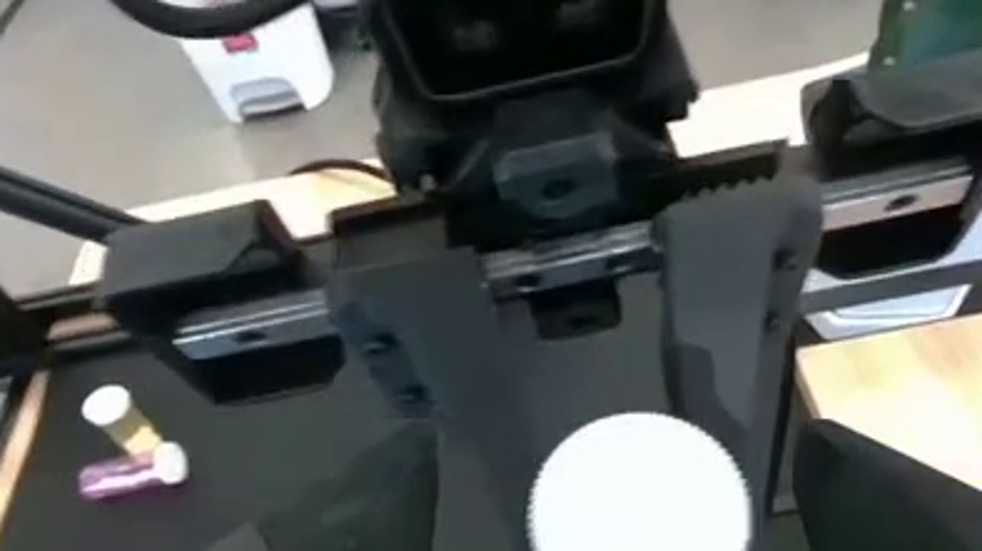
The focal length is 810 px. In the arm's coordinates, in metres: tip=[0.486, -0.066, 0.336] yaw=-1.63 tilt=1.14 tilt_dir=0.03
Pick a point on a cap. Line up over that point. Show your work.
Cap: at (639, 519)
Going straight down, the gripper lands at: (614, 450)
Offset right in the image ≈ 0.003 m
Offset up in the image ≈ -0.010 m
Image right, in the arm's axes = (cos(yaw), sin(yaw)) = (cos(-1.63), sin(-1.63)) = (-0.059, -0.998)
Image up, in the arm's axes = (-sin(yaw), cos(yaw)) = (0.998, -0.059)
Move = offset right * image right + offset up * image up = 0.003 * (-0.059, -0.998) + (-0.010) * (0.998, -0.059) = (-0.010, -0.002) m
New position = tip + move = (0.486, -0.066) + (-0.010, -0.002) = (0.476, -0.068) m
Distance to move = sqrt((-0.010)^2 + (-0.002)^2) = 0.010 m
Lined up to begin with (within 0.02 m)? 0.010 < 0.02, so yes
